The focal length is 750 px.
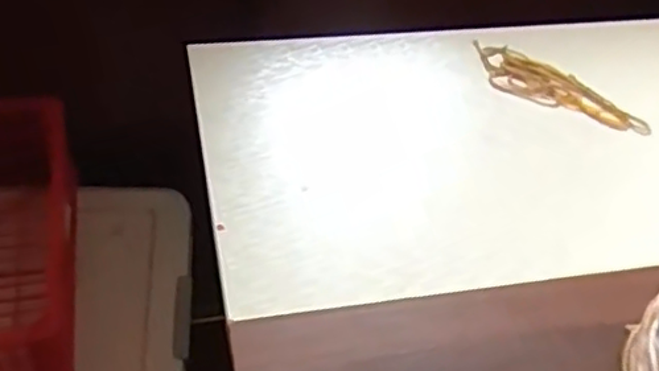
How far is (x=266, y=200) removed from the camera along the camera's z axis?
0.534 m

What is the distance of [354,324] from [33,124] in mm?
684

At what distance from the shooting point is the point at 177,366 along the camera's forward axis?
89.8cm

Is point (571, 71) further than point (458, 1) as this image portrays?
No

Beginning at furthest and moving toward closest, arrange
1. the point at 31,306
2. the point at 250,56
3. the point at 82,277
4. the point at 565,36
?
the point at 82,277 > the point at 31,306 > the point at 565,36 > the point at 250,56

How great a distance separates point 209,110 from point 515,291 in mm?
276

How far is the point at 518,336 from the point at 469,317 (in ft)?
0.105

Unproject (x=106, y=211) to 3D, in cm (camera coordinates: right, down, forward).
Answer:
(-31.7, 3.7, 107.3)

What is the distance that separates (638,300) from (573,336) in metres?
0.058

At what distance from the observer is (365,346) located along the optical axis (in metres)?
0.460

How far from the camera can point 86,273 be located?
104.5cm

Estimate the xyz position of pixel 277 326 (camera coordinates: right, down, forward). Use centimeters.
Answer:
(-3.1, 8.6, 46.0)

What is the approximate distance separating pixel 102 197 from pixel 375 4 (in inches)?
18.53

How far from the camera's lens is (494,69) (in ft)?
2.231

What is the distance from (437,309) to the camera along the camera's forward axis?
48.9cm

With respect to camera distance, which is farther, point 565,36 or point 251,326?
point 565,36

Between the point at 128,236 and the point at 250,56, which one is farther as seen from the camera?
the point at 128,236

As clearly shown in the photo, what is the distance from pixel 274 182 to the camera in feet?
1.791

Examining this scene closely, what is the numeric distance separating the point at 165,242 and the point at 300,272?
1.949 feet

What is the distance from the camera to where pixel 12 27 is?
2.969 feet

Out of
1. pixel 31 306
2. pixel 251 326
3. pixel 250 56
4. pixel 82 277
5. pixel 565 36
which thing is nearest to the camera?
pixel 251 326

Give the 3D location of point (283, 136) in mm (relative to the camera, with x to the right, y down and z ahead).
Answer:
(-36, -38, 581)

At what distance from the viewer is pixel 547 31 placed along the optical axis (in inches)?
28.59
